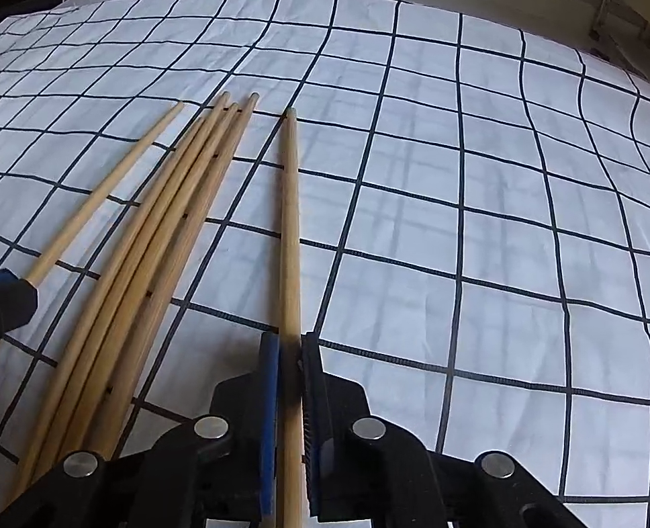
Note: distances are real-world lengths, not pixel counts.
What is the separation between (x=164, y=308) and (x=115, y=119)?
13.0 centimetres

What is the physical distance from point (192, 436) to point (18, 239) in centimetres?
14.4

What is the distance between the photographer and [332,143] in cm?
19.5

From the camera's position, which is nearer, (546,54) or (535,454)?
(535,454)

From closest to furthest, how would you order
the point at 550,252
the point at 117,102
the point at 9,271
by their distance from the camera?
the point at 9,271 → the point at 550,252 → the point at 117,102

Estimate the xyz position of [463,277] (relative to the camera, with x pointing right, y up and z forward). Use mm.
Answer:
(53, -5, 152)

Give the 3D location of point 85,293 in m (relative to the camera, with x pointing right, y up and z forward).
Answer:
(-0.091, -0.012, 0.138)

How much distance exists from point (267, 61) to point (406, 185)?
0.135 meters

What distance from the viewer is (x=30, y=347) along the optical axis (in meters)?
0.122

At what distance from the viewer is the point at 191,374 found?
124 mm

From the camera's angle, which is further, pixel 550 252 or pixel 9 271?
pixel 550 252

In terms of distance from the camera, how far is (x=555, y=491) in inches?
4.09

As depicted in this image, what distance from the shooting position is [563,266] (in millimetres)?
157

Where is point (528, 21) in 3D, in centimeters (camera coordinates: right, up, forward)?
(22.7, 25.7, 35.2)

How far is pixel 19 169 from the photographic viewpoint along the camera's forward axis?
176mm

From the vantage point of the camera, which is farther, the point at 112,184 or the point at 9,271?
the point at 112,184

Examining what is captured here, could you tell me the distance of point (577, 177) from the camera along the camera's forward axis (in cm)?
19.1

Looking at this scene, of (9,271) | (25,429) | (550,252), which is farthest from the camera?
(550,252)

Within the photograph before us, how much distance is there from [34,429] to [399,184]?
0.572 ft

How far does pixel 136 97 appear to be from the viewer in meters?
0.213

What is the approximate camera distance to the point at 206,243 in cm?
15.4

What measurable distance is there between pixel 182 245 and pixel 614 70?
1.020 ft

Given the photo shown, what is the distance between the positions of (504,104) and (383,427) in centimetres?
22.5
